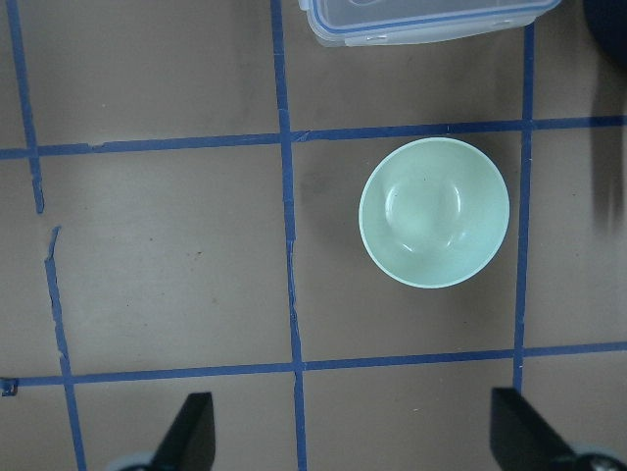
If the hand keeps moving straight where it points, how far until the fingertips are level with the green bowl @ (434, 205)? Answer in centimeters. -> 30.6 centimeters.
Operator question: is the green bowl on the right of the gripper? -> Yes.
